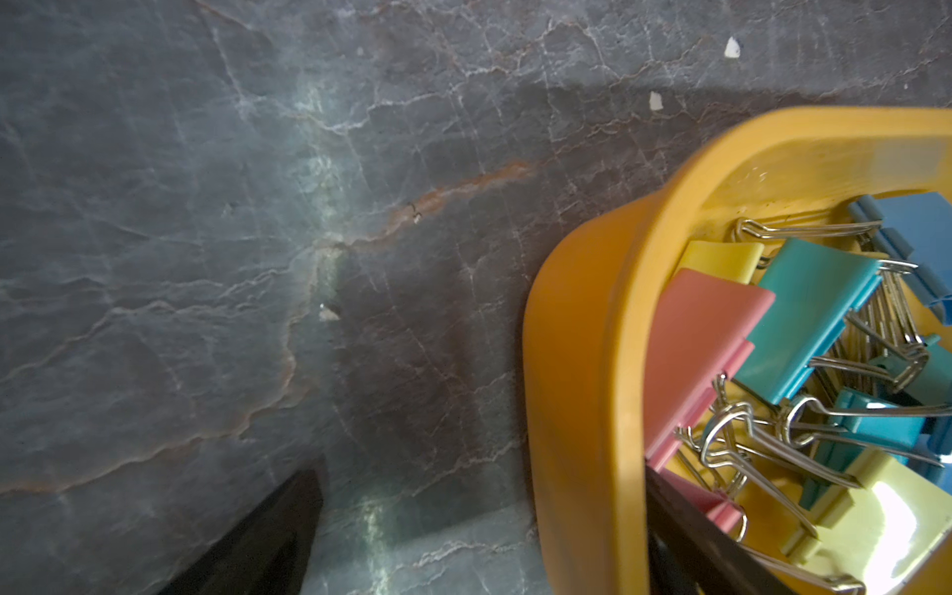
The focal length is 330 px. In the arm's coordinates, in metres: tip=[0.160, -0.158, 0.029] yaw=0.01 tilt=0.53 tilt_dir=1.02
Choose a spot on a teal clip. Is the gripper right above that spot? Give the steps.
Teal clip: pixel (821, 279)
Where the gripper would land: (453, 445)
Error right in the image ~ 0.116 m
Error up in the image ~ 0.054 m
Image right, in the arm's axes = (cos(yaw), sin(yaw)) = (cos(0.01), sin(0.01)) = (1.000, 0.010)
Image up, in the arm's axes = (-sin(yaw), cos(yaw)) = (-0.010, 1.000)
Move = error right * image right + error up * image up = 0.116 * (1.000, 0.010) + 0.054 * (-0.010, 1.000) = (0.115, 0.055) m
Goal = tip + move = (0.160, -0.158) + (0.115, 0.055) = (0.275, -0.103) m
Length of the move = sqrt(0.115**2 + 0.055**2) = 0.127 m
Lined up (within 0.02 m)? 0.127 >= 0.02, so no
